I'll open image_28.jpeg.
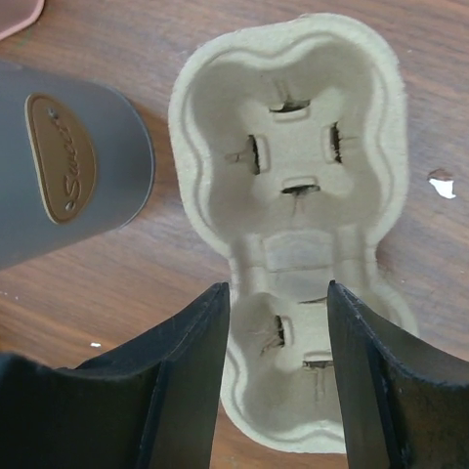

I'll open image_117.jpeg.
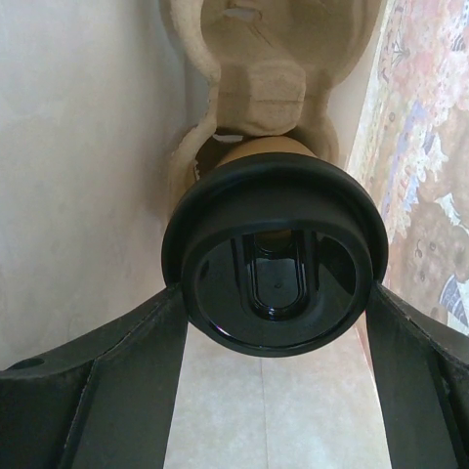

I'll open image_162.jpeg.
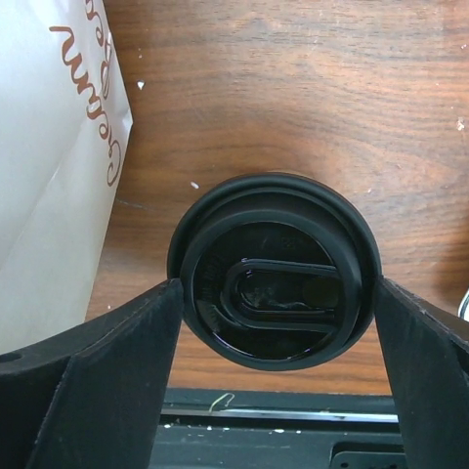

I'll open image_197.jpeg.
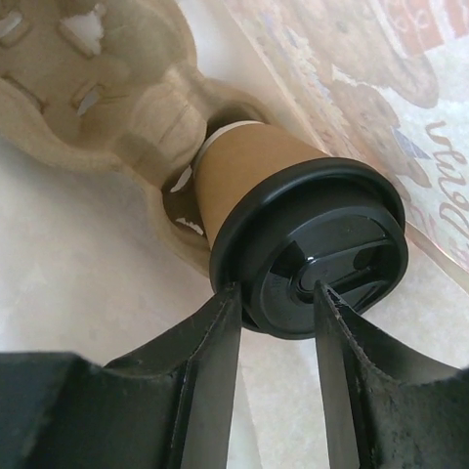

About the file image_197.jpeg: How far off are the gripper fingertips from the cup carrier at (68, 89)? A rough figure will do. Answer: roughly 16cm
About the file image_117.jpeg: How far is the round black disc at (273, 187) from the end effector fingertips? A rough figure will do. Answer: My estimate: 4cm.
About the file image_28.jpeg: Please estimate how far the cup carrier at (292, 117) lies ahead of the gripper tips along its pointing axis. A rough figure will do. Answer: Approximately 10cm.
